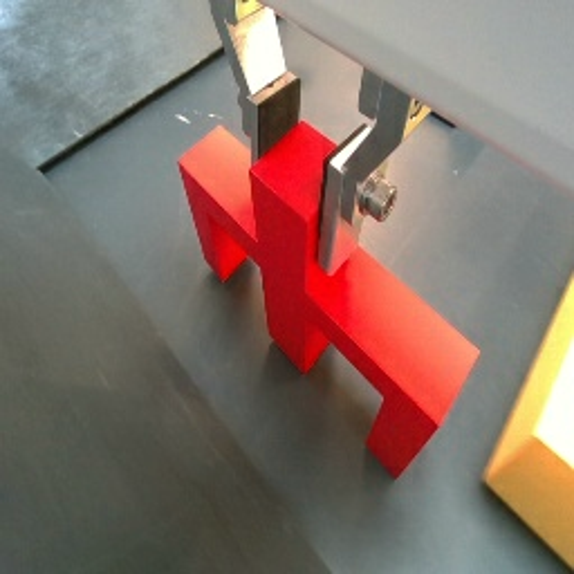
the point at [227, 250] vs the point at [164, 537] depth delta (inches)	4.1
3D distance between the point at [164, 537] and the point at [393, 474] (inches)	4.4
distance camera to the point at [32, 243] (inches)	8.1
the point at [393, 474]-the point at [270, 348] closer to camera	point at [393, 474]
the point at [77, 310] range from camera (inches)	7.2
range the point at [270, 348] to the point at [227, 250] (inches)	2.1
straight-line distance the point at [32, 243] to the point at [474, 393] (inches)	10.4
